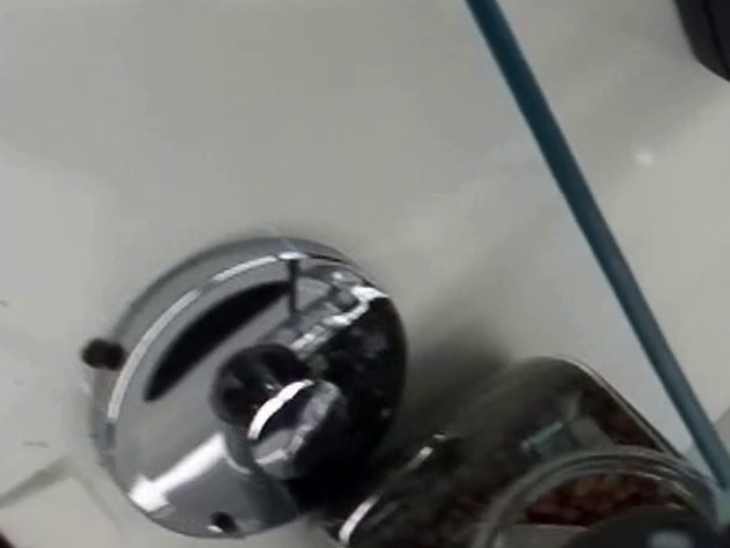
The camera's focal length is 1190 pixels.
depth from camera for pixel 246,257 0.467 m.
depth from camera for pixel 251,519 0.514 m.
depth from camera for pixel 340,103 0.469 m.
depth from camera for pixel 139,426 0.469 m.
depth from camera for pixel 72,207 0.432 m.
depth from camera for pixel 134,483 0.477 m.
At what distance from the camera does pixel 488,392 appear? 0.525 m.
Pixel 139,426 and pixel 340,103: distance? 0.142 m.
